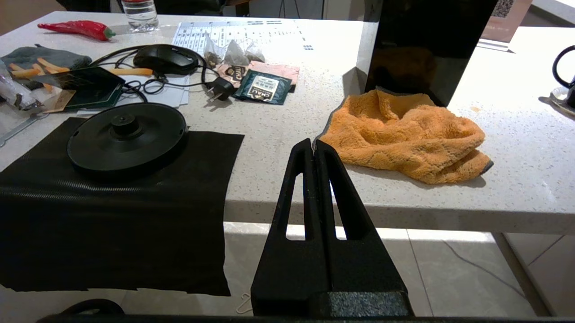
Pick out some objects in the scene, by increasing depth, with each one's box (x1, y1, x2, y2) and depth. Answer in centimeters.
- black cloth: [0, 118, 243, 296], 31.7 cm
- black round lid: [67, 103, 186, 176], 34.5 cm
- orange towel: [319, 90, 493, 184], 37.0 cm
- dark green tea packet: [234, 70, 292, 105], 46.6 cm
- black computer mouse: [133, 44, 199, 75], 50.0 cm
- black cloth: [0, 44, 92, 90], 51.6 cm
- red chili pepper: [37, 20, 115, 41], 61.1 cm

